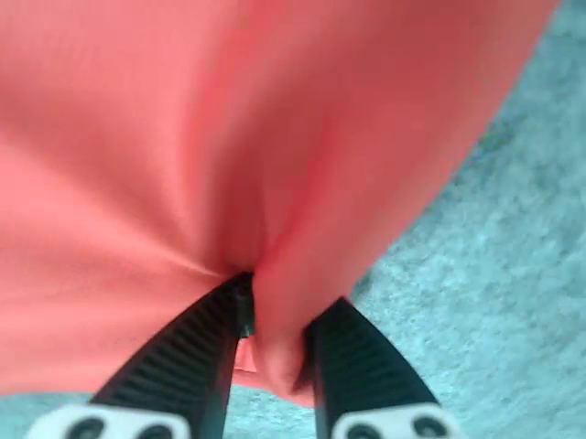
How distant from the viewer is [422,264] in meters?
0.122

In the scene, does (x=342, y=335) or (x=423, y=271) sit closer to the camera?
(x=342, y=335)

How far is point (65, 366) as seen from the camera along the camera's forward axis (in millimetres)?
136

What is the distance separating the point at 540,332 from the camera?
0.483 ft

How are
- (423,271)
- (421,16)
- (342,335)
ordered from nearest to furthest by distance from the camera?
(421,16) → (342,335) → (423,271)

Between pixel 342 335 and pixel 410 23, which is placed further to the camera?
pixel 342 335

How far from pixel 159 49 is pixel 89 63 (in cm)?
1.5

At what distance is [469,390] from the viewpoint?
0.169 meters

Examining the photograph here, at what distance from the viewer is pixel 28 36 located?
0.266ft

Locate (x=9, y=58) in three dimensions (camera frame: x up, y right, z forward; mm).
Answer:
(33, -59, 83)

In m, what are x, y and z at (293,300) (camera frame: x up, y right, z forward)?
(-0.022, -0.002, 0.115)

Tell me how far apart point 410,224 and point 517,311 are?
6.0 cm

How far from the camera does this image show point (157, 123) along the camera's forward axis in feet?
0.307

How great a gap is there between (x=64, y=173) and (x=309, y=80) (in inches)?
2.44

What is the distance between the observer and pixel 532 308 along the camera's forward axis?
138 millimetres

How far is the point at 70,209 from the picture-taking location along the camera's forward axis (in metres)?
0.105

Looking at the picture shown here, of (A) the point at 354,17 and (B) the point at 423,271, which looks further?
(B) the point at 423,271

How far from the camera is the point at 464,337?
0.146 metres

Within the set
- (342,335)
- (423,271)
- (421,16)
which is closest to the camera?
(421,16)

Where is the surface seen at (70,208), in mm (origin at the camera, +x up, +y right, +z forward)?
(3, -58, 105)

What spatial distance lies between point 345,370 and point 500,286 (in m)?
0.067

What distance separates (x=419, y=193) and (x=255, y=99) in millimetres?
46
